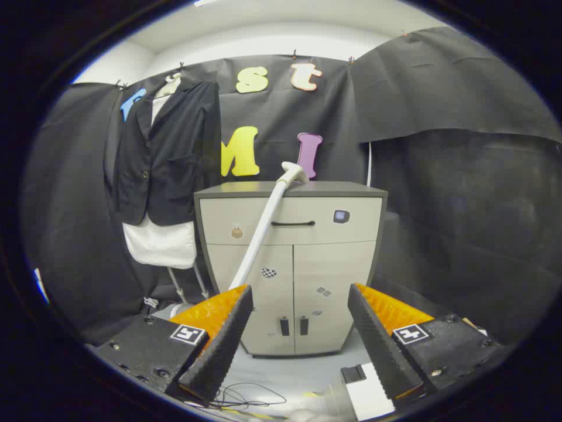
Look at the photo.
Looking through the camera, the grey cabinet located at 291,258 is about 20.3 inches away.
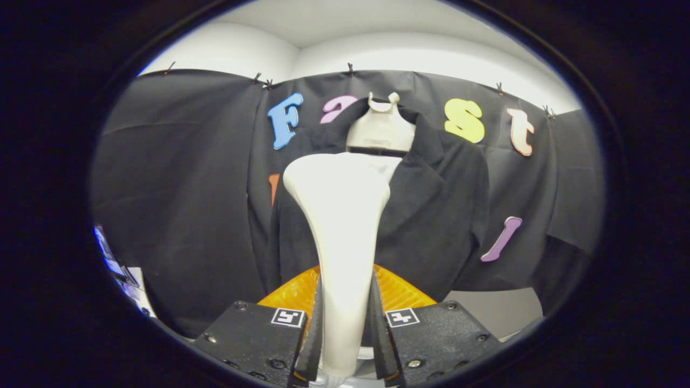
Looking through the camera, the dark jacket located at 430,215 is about 9.4 inches away.
